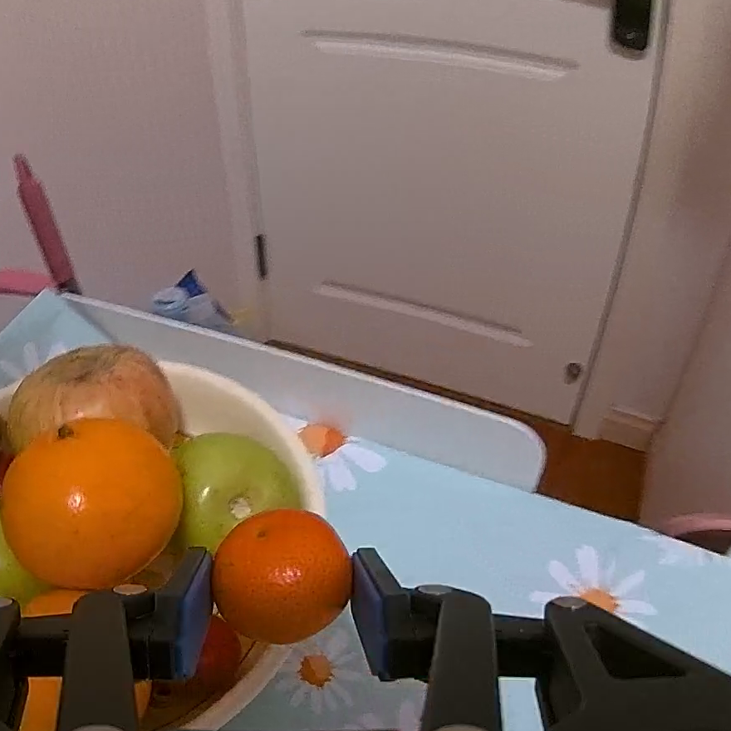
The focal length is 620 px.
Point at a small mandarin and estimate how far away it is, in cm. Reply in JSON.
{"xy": [282, 576], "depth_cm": 12.7}
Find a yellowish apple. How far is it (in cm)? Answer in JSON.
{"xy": [95, 395], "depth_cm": 23.4}
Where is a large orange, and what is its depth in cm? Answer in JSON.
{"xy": [90, 502], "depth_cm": 17.5}
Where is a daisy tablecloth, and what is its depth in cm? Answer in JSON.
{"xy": [641, 569], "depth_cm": 22.8}
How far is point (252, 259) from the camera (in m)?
1.409
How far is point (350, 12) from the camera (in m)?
0.917
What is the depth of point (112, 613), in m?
0.089
